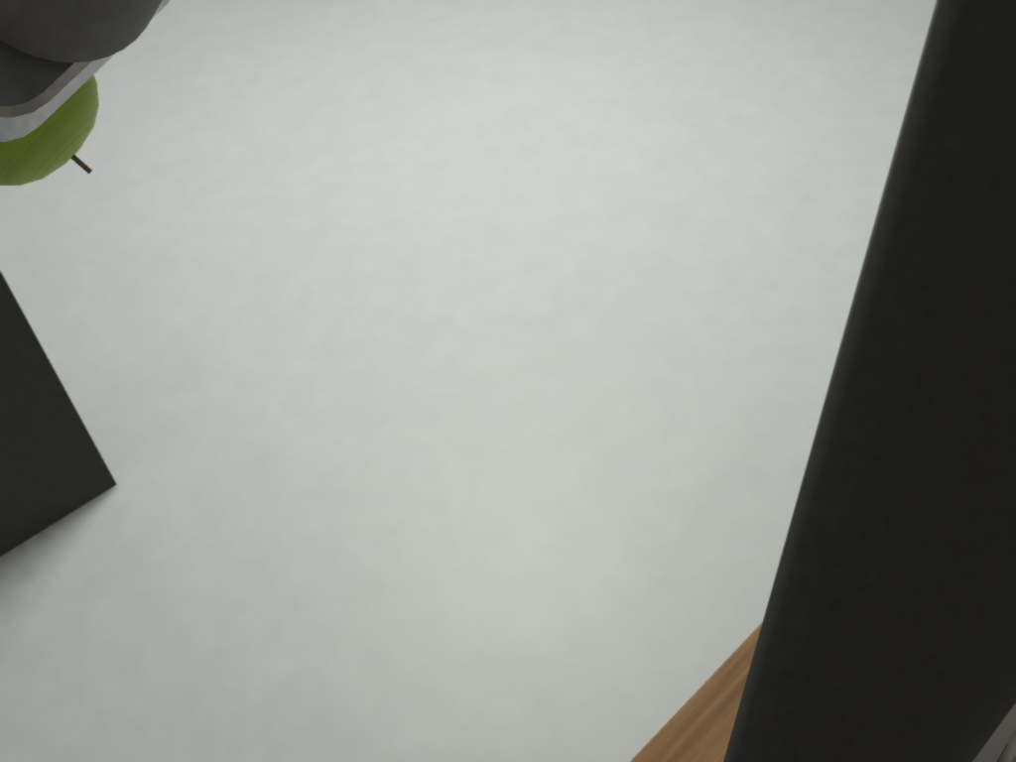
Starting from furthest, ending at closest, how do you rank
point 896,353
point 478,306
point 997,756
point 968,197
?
point 478,306 > point 997,756 > point 896,353 > point 968,197

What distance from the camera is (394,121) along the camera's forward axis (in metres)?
2.24

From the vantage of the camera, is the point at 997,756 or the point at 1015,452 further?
the point at 997,756

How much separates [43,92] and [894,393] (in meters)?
0.26

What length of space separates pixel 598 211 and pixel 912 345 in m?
1.84

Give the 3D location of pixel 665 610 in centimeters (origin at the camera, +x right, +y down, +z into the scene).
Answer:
(21.7, 31.7, 131.2)

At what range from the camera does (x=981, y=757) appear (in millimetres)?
518

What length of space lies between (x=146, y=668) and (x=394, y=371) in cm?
62.3

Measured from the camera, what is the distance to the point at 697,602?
131.8 centimetres

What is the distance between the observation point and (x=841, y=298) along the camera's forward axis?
174.4 centimetres

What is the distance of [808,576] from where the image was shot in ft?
0.68

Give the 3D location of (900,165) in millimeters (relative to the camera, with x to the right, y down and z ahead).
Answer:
(61, -33, 147)

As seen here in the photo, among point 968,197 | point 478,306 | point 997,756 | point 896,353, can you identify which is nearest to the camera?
point 968,197

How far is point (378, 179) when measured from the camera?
2073 mm

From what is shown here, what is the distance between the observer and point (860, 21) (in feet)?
8.18

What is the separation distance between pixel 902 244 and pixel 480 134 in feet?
6.93

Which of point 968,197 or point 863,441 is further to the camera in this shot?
point 863,441

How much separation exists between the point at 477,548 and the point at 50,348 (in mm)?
914

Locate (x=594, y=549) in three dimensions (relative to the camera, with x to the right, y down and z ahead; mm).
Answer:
(127, 246, 1386)

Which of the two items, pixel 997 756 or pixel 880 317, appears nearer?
pixel 880 317

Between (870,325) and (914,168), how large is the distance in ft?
0.10

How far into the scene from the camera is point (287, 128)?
2235mm

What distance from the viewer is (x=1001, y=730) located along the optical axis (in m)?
0.53
